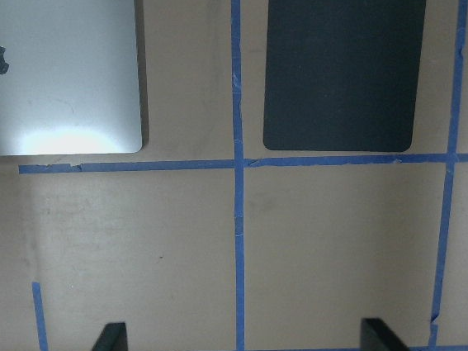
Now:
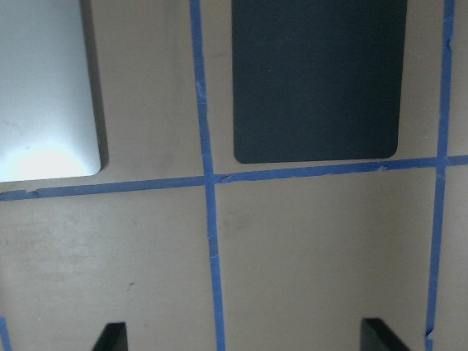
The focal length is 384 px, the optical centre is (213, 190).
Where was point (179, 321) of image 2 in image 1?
[202, 295]
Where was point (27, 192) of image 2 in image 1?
[72, 165]
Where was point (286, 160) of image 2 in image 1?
[310, 149]
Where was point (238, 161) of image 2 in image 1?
[266, 147]
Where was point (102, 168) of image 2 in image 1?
[143, 148]
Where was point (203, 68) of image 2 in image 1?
[240, 61]
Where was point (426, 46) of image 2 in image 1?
[440, 52]
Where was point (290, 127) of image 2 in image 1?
[315, 118]
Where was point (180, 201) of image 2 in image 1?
[211, 182]
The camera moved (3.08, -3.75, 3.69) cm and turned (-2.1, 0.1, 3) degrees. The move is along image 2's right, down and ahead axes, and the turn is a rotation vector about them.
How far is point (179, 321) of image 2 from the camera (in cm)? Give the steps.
Match in image 1: (202, 295)
Lens distortion: small
Without the rotation = (202, 295) rotated by (2.1, -0.1, -3) degrees = (207, 280)
Shift in y = 280 - 321 = -41 px
Pixels from centre = 280 - 190 = 90 px
Depth = (focal length * move down - pixels from centre * move ahead) / shift = (384 * (-3.75) - 90 * 3.69) / (-41) = (-1440 - 332.1) / (-41) = -1772.1 / (-41) = 43.2 cm
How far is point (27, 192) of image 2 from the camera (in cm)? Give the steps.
Match in image 1: (72, 165)
Lens distortion: small
Without the rotation = (72, 165) rotated by (2.1, -0.1, -3) degrees = (69, 158)
Shift in x = 69 - 27 = 42 px
Pixels from centre = 69 - 213 = -144 px
Depth = (focal length * move right - pixels from centre * move ahead) / shift = (384 * 3.08 - (-144) * 3.69) / 42 = (1182.72 - (-531.36)) / 42 = 1714.08 / 42 = 40.8 cm
